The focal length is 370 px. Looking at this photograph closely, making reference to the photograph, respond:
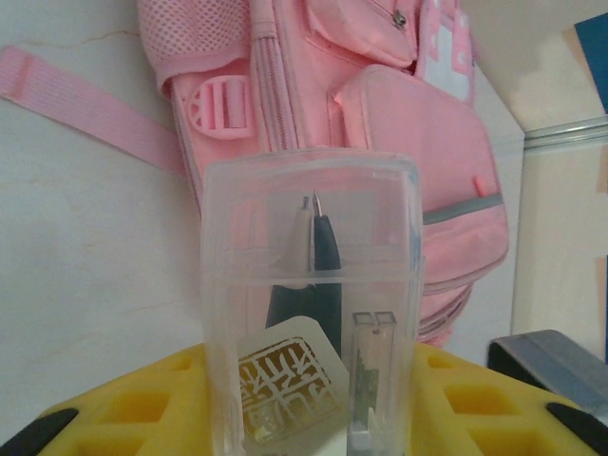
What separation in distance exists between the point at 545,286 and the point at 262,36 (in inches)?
27.59

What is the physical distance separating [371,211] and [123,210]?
0.585 ft

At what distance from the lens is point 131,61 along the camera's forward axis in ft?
0.741

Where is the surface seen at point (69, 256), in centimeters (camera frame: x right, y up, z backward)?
(-12.7, -1.6, -20.0)

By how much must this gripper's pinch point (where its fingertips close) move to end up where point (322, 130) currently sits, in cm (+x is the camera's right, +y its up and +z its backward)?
(0.9, 9.0, -11.8)

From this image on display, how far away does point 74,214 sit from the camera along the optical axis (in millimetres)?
202

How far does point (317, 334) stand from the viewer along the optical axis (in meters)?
0.078

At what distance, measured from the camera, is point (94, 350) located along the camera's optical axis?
206mm

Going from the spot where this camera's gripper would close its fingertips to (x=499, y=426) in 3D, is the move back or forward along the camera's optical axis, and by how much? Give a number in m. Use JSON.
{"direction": "back", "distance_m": 0.035}

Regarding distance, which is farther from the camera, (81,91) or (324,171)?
(81,91)

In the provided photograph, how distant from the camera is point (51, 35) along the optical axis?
198mm

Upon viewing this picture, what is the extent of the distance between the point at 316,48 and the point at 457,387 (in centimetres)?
20.1

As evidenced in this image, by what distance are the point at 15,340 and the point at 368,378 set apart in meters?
0.188

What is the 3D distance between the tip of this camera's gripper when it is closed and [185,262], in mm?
171

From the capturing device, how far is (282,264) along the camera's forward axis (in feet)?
0.266

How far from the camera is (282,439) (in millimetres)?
80

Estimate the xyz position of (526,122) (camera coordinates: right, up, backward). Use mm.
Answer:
(430, 204, -716)

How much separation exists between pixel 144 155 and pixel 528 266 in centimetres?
72.0

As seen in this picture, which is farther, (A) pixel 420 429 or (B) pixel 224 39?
(B) pixel 224 39

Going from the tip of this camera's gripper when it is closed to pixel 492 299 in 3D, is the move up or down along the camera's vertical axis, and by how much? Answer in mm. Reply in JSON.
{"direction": "down", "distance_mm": 82}

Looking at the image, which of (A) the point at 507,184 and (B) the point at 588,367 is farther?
(A) the point at 507,184

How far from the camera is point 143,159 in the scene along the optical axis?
0.751 feet

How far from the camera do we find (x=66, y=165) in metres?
0.200

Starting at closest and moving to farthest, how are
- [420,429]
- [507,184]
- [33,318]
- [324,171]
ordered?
[420,429], [324,171], [33,318], [507,184]

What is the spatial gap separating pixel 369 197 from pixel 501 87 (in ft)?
2.203

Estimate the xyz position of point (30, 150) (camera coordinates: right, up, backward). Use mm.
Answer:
(-140, 39, -190)

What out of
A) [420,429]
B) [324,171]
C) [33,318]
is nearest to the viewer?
[420,429]
